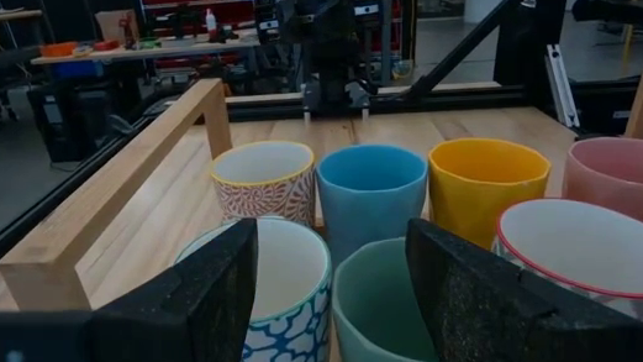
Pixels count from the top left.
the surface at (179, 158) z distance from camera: 620mm
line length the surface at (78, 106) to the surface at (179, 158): 2719mm
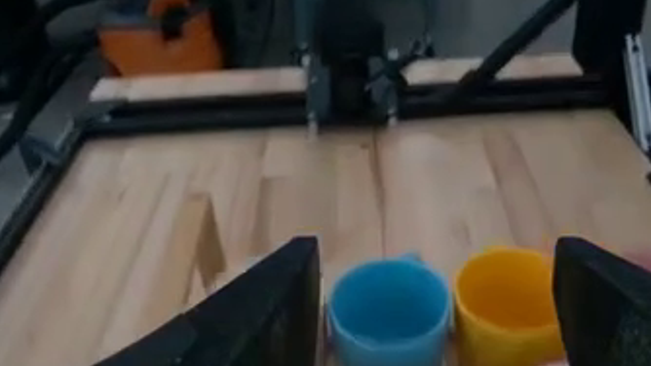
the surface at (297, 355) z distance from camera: 89mm
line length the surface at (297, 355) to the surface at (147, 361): 27mm
